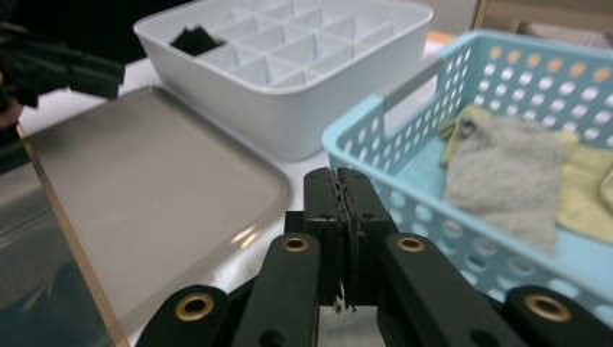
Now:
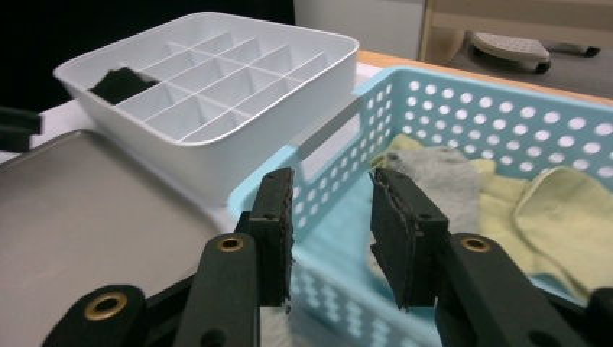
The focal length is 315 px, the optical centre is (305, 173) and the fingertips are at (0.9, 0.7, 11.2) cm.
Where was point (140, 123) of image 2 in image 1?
[224, 73]
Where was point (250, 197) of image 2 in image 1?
[343, 136]
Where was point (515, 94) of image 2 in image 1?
[611, 60]
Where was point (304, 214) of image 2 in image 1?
[379, 167]
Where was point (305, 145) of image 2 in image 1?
[390, 97]
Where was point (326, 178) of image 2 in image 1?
[401, 136]
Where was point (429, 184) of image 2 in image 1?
[507, 149]
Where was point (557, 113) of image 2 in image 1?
out of view
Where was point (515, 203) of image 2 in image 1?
[602, 174]
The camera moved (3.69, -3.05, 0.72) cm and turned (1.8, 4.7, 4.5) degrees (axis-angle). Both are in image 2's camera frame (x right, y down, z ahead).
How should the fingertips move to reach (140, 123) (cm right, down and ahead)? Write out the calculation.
In image 1: (224, 73)
Lens distortion: small
Without the rotation = (224, 73) rotated by (-1.8, -4.7, -4.5) degrees = (189, 89)
Parallax in x = 189 - 140 = 49 px
Pixels from centre = 189 - 305 = -116 px
Depth = (focal length × move right - pixels from centre × move ahead) / parallax = (315 × 3.69 - (-116) × 0.72) / 49 = (1162.35 - (-83.52)) / 49 = 1245.87 / 49 = 25.4 cm
Right of the camera = (x - centre x) × depth / focal length = (140 - 305) × 25.4 / 315 = -13.3 cm
Down from the camera = (y - centre y) × depth / focal length = (123 - 173) × 25.4 / 315 = -4.0 cm
From the fingertips = (right, down, depth) - fingertips = (-13.3, -4.0, 25.4) - (0.9, 0.7, 11.2) = (-14.2, -4.7, 14.2) cm
Would closing now pinch that exact spot? no
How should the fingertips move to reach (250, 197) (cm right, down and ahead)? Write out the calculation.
In image 1: (343, 136)
Lens distortion: small
Without the rotation = (343, 136) rotated by (-1.8, -4.7, -4.5) degrees = (314, 144)
Parallax in x = 314 - 250 = 64 px
Pixels from centre = 314 - 305 = 9 px
Depth = (focal length × move right - pixels from centre × move ahead) / parallax = (315 × 3.69 - 9 × 0.72) / 64 = (1162.35 - 6.48) / 64 = 1155.87 / 64 = 18.1 cm
Right of the camera = (x - centre x) × depth / focal length = (250 - 305) × 18.1 / 315 = -3.2 cm
Down from the camera = (y - centre y) × depth / focal length = (197 - 173) × 18.1 / 315 = 1.4 cm
From the fingertips = (right, down, depth) - fingertips = (-3.2, 1.4, 18.1) - (0.9, 0.7, 11.2) = (-4.1, 0.7, 6.9) cm
Would closing now pinch that exact spot? no
